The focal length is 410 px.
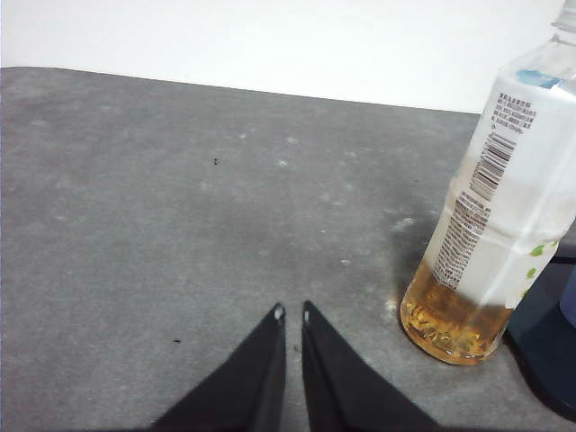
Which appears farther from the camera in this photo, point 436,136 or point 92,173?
point 436,136

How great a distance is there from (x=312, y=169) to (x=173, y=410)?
41.2 cm

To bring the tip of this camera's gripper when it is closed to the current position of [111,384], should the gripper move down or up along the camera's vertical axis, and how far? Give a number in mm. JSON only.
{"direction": "down", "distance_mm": 61}

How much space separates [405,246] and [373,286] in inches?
2.73

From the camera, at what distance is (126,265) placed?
299 millimetres

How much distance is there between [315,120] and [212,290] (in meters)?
0.388

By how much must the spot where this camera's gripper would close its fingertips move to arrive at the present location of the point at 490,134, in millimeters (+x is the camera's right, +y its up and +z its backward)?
(85, 66, -57)

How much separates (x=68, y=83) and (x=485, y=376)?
0.635 m

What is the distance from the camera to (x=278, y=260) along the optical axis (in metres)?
0.326

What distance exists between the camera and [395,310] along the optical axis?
0.297 m

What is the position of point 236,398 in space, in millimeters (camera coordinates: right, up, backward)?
(-11, -33, -75)

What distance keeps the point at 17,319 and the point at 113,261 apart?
70mm

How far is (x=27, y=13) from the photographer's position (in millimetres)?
600

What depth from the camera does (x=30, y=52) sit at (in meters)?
0.630

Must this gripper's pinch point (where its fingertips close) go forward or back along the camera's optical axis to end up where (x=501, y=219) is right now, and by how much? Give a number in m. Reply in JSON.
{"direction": "forward", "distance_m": 0.073}

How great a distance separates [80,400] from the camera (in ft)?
0.697

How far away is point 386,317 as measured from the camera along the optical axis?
290mm

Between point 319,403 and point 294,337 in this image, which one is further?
point 294,337

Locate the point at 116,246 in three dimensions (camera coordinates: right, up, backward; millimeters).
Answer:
(-137, -23, -315)

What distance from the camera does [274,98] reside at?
0.670 meters

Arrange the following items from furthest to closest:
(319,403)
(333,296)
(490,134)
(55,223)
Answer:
(55,223) > (333,296) > (490,134) > (319,403)

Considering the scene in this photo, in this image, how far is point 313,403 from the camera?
4.15 inches

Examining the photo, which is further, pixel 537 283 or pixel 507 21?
pixel 507 21

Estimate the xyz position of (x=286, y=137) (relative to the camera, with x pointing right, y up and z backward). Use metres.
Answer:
(-0.011, 0.106, -0.542)

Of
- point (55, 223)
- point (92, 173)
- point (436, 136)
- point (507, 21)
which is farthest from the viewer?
point (507, 21)

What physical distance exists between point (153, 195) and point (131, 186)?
25mm

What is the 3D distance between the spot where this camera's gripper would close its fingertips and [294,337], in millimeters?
151
